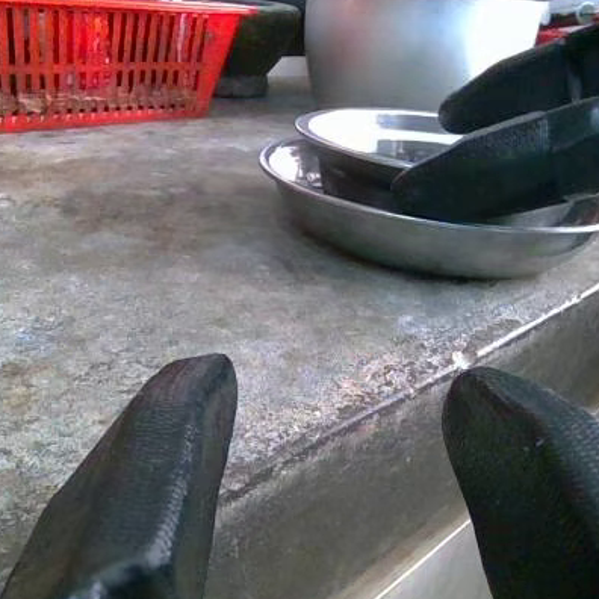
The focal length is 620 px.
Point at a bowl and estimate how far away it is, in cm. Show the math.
Position in the image: (400, 37)
Edge pixels: (306, 38), (534, 38)
Size in the image = 534 − 306 = 228 px
True size ≈ 19.2 cm
Depth = focal length × true size ÷ size in the image = 620 × 19.2 ÷ 228 = 52.2 cm
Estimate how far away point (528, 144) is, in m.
0.195
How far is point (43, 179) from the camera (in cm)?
32.6
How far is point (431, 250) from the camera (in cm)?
23.0
